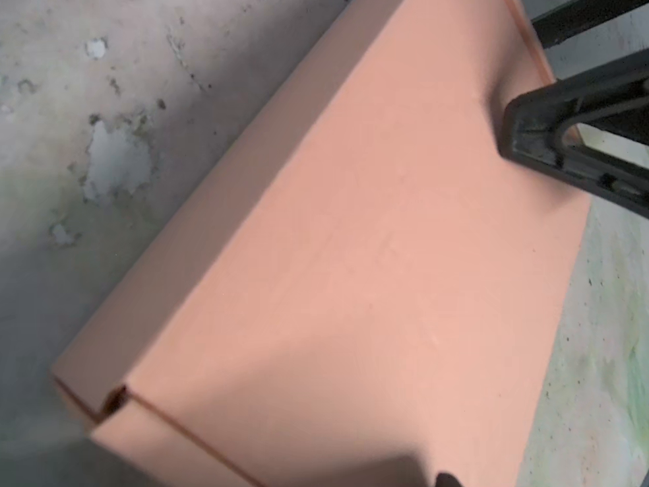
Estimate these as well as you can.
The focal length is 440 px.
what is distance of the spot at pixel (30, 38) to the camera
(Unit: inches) 3.7 in
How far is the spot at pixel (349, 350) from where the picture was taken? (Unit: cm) 8.5 cm
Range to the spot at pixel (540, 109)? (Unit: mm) 118 mm
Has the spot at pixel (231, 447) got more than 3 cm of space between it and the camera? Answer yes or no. yes
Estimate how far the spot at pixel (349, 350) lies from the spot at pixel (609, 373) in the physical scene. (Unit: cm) 25.0 cm
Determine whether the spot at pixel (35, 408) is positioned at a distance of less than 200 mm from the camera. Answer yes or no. yes
